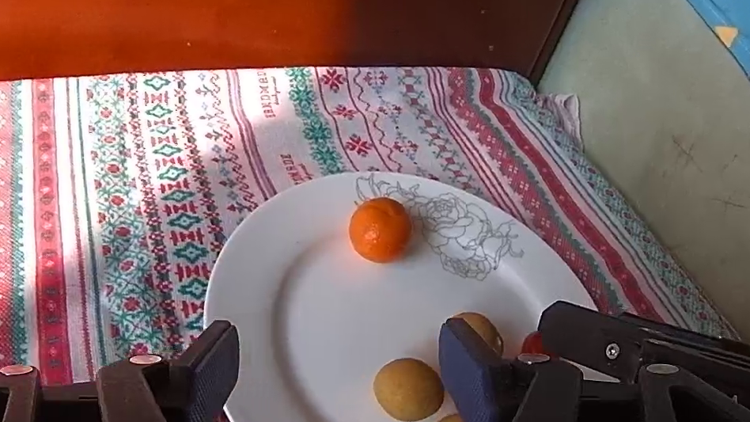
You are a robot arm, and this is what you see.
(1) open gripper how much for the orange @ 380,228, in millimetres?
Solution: I'd say 31 millimetres.
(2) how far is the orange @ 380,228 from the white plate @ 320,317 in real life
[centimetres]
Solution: That's roughly 5.3 centimetres.
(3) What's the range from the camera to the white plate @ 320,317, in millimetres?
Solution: It's 269 millimetres away.
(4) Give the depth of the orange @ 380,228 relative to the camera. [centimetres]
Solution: Roughly 28.7 centimetres.
